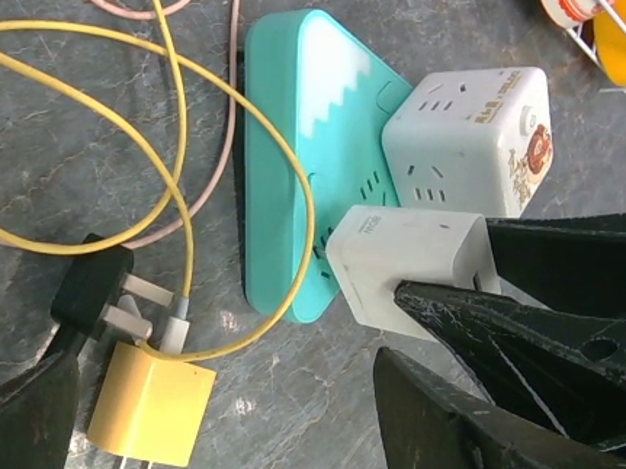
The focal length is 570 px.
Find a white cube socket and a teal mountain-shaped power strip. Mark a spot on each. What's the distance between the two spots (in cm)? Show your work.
White cube socket: at (379, 249), depth ≈ 22.0 cm
Teal mountain-shaped power strip: at (328, 93), depth ≈ 24.3 cm
Difference in the image plane ≈ 7.0 cm
Depth difference = 24.3 − 22.0 = 2.3 cm
Straight-line distance = √(difference in the image plane² + depth difference²) = √(7.0² + 2.3²) = 7.4 cm
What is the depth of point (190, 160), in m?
0.258
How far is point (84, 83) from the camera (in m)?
0.226
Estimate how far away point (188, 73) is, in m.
0.254
